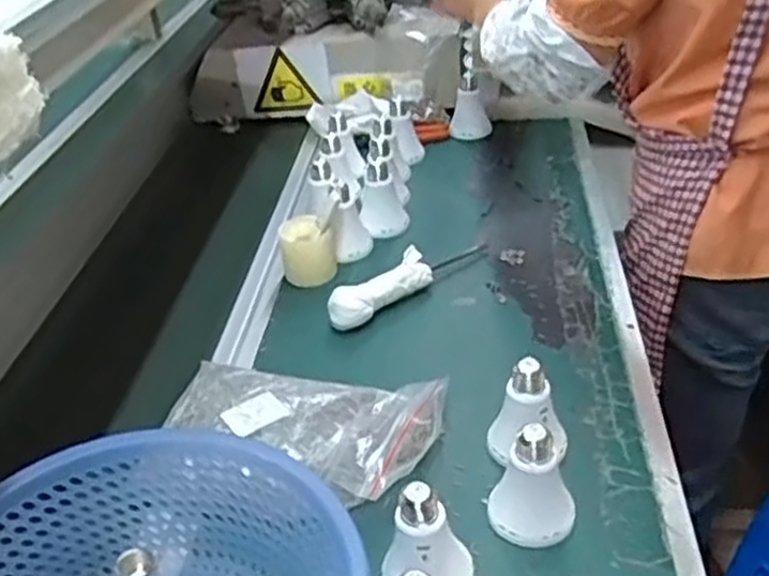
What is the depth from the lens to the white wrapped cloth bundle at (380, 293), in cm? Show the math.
Edge pixels: (330, 324), (430, 266)
Actual span across the view: about 12.3 cm
Span in the image = sqrt((430 - 330)^2 + (324 - 266)^2) = 116 px
Focal length: about 810 px
Depth = focal length * actual span / span in the image = 810 * 12.3 / 116 = 85.9 cm
